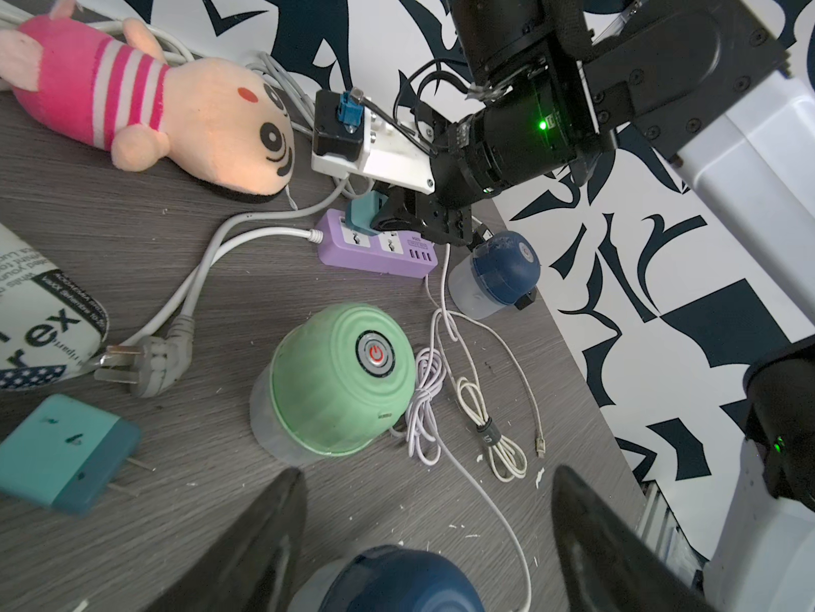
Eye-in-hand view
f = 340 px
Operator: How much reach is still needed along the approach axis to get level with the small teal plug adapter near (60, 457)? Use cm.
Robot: 5.1
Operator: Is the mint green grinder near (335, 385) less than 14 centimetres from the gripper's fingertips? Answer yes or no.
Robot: Yes.
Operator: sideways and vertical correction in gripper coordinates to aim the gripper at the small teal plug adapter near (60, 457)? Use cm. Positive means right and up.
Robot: (-17.4, -5.2)
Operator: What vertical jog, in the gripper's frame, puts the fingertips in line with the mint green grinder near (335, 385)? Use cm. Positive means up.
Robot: -3.8
